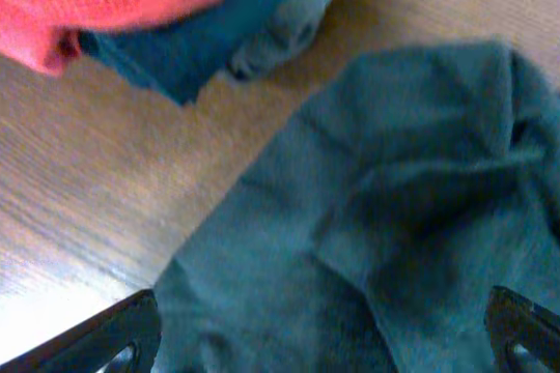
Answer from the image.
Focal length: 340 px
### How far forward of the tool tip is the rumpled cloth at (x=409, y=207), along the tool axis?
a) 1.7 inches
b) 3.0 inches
b)

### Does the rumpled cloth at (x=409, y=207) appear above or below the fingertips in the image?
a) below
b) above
b)

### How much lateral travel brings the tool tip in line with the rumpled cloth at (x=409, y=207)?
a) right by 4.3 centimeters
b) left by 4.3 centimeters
a)

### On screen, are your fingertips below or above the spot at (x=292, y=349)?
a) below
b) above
b)

